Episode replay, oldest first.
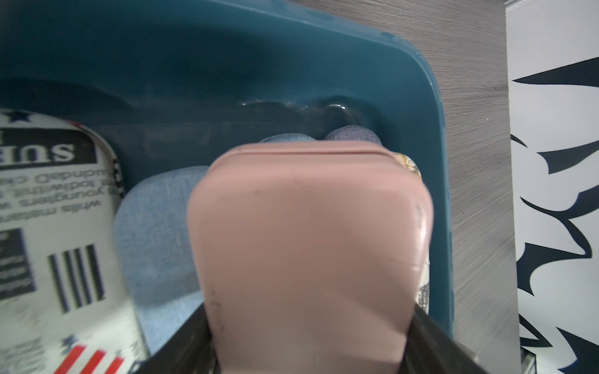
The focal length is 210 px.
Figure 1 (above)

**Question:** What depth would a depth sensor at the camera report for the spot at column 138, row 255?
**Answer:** The camera is 8.9 centimeters from the spot at column 138, row 255.

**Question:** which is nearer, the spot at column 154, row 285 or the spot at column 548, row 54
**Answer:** The spot at column 154, row 285, I think.

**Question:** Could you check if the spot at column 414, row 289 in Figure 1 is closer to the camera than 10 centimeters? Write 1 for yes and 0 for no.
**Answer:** 1

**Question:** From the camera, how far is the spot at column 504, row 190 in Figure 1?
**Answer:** Close to 40.5 centimeters.

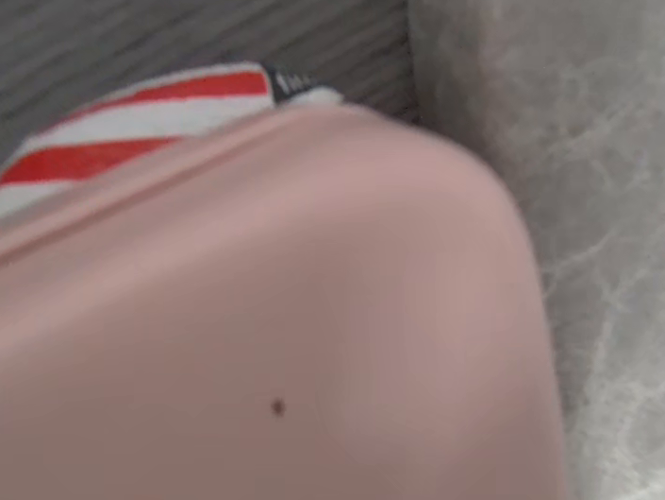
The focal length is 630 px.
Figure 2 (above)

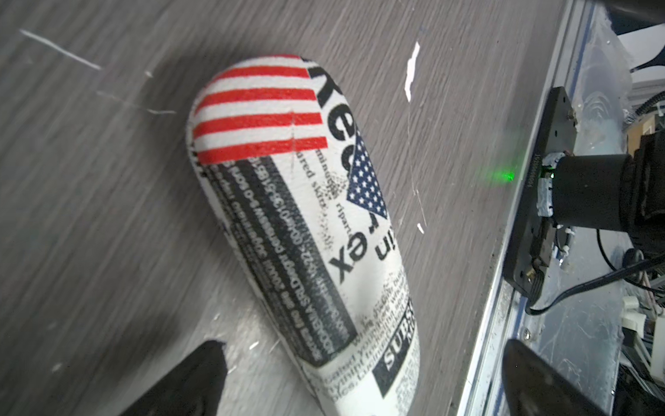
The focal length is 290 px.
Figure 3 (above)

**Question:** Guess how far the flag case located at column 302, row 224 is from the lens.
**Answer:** Roughly 9.0 centimeters from the viewpoint.

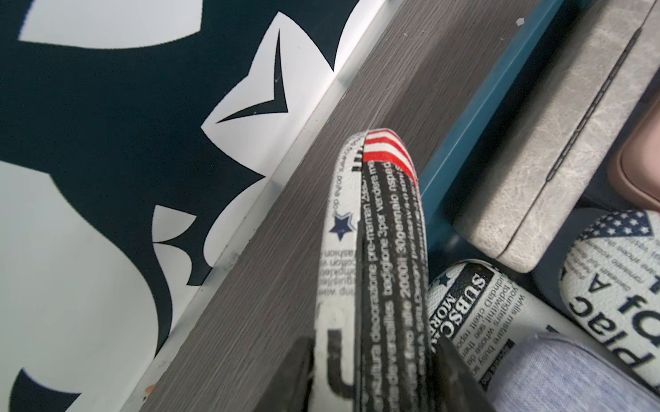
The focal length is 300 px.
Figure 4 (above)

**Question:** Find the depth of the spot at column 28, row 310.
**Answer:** Looks like 21.6 centimeters.

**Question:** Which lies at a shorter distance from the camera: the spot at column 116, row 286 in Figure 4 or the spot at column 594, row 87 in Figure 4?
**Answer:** The nearer one is the spot at column 594, row 87 in Figure 4.

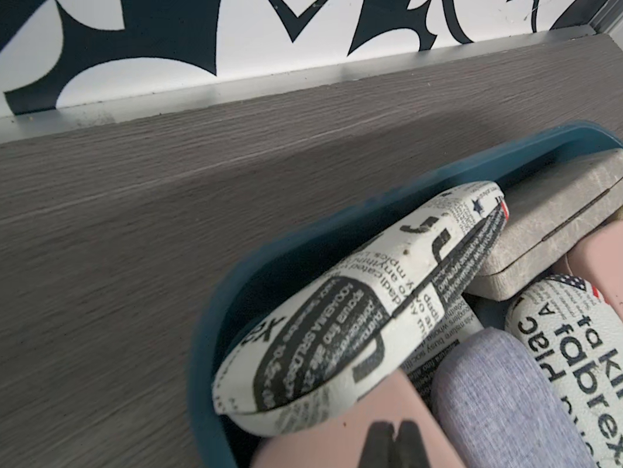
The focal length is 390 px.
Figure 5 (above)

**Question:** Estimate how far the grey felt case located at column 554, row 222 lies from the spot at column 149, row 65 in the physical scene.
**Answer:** 26.6 centimeters or so.

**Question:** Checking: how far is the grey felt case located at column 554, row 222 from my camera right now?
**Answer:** Approximately 20.7 centimeters.

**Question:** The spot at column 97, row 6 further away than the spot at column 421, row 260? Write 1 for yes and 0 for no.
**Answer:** 1

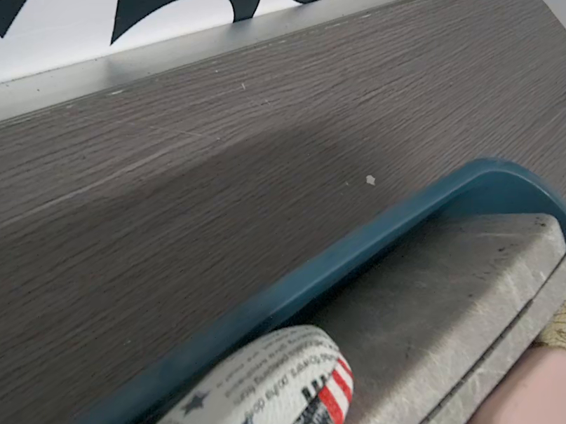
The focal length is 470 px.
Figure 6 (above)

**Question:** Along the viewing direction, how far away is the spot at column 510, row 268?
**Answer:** About 18.9 centimeters from the camera.

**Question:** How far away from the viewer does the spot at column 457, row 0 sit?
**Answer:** Estimated at 48.1 centimeters.

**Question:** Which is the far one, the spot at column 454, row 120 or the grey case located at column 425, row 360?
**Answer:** That would be the spot at column 454, row 120.

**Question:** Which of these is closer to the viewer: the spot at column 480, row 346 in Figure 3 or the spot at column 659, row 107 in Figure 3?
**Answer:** The spot at column 480, row 346 in Figure 3 is the nearer one.

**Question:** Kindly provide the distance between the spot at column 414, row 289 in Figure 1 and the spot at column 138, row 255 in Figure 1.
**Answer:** 10.8 centimeters

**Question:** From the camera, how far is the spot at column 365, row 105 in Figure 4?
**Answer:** About 26.3 centimeters.

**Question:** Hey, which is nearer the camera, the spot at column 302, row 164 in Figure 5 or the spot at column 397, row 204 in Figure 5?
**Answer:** The spot at column 397, row 204 in Figure 5 is nearer the lens.

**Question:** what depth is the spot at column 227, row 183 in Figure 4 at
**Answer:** 27.1 centimeters or so.

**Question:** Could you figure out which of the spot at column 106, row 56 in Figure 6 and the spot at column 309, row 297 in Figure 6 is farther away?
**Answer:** The spot at column 106, row 56 in Figure 6, I'd say.

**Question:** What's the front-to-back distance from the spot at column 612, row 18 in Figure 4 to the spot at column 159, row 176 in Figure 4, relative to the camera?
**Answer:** Approximately 11.4 centimeters.

